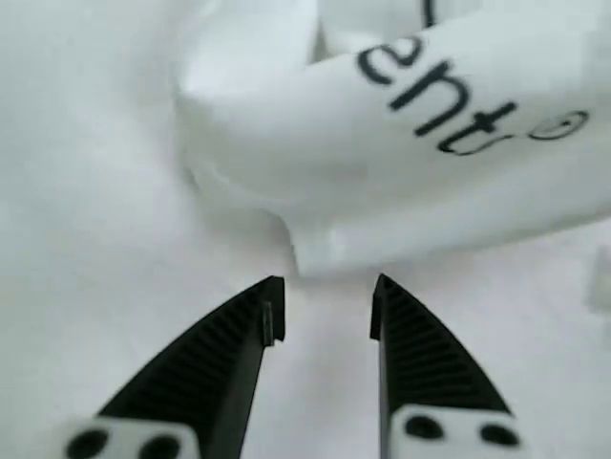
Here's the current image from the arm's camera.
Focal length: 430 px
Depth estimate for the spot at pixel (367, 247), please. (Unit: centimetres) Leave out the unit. 14.2
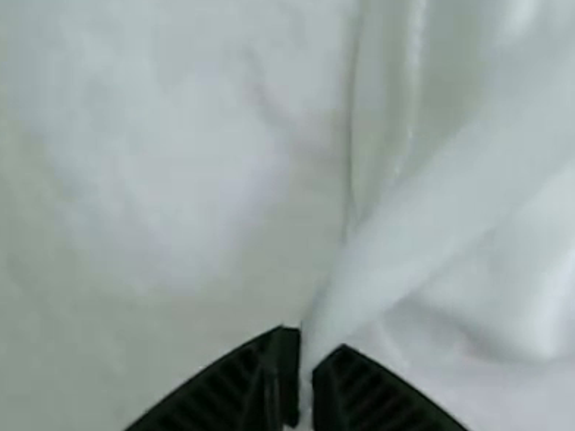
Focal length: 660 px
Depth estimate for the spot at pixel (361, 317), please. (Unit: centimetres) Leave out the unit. 13.2
